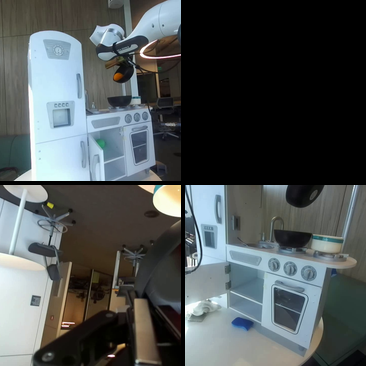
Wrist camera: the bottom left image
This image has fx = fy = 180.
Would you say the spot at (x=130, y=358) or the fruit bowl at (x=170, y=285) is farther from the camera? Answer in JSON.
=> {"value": "fruit bowl at (x=170, y=285)"}
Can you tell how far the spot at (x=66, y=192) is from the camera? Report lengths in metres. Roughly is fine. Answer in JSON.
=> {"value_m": 2.48}
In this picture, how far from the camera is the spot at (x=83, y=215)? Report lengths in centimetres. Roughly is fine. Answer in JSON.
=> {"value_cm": 301}
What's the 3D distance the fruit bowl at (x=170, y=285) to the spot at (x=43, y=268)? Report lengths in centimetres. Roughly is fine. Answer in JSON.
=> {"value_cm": 243}
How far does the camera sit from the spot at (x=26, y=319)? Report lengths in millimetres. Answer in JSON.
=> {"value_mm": 3008}
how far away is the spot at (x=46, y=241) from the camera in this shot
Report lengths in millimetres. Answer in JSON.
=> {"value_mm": 3277}
